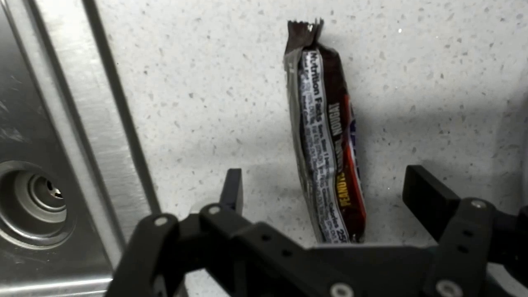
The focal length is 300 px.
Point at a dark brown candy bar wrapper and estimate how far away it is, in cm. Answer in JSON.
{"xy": [321, 114], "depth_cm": 14.3}
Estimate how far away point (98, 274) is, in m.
0.354
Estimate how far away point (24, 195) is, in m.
0.387
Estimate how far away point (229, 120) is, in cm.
17.2
